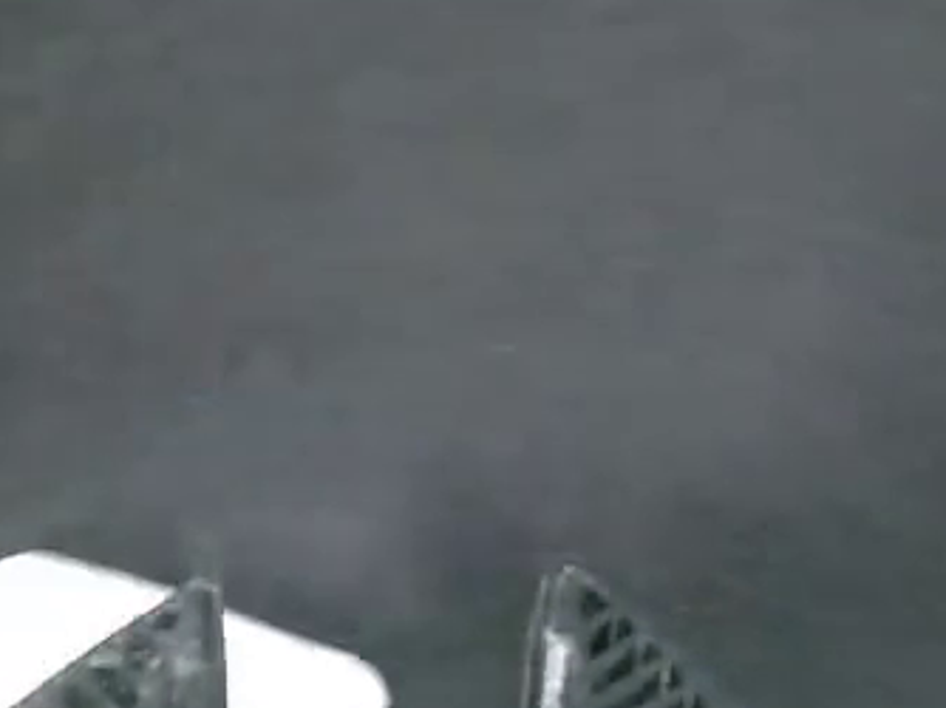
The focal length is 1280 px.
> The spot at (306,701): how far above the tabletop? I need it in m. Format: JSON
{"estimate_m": 0.015}
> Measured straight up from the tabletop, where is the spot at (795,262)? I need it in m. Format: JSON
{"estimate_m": 0.000}
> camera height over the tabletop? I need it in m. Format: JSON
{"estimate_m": 0.163}
